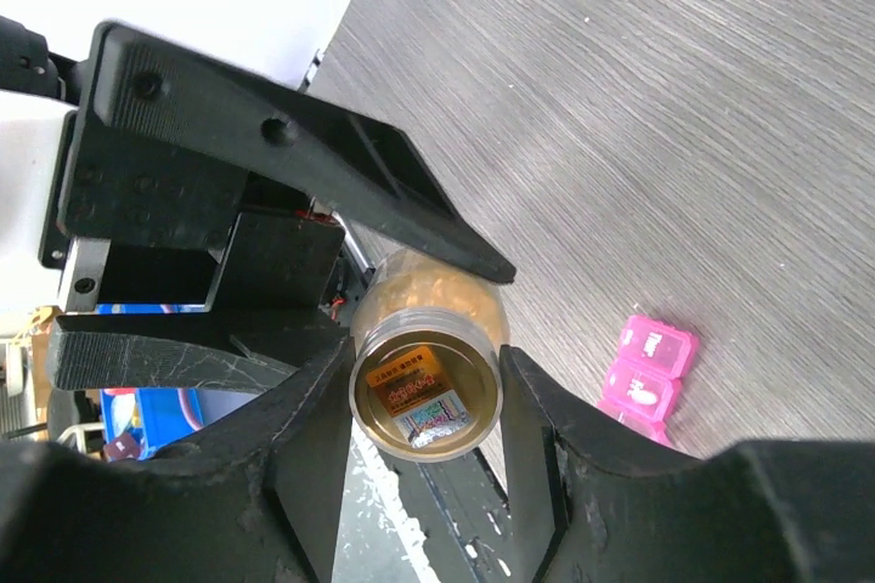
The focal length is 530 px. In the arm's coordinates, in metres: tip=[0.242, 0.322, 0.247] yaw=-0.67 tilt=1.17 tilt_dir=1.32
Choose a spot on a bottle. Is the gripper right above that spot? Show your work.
Bottle: at (430, 321)
Going straight down, the gripper lands at: (424, 352)
Offset right in the image: about 0.013 m
Offset up in the image: about 0.008 m
Image right, in the arm's axes = (cos(yaw), sin(yaw)) = (cos(-0.67), sin(-0.67)) = (0.784, -0.621)
Image up, in the arm's axes = (-sin(yaw), cos(yaw)) = (0.621, 0.784)
Move = offset right * image right + offset up * image up = 0.013 * (0.784, -0.621) + 0.008 * (0.621, 0.784) = (0.015, -0.002) m
New position = tip + move = (0.242, 0.322) + (0.015, -0.002) = (0.257, 0.320) m
Length of the move = sqrt(0.015^2 + (-0.002)^2) = 0.015 m
Lined up (within 0.02 m)? 0.015 < 0.02, so yes
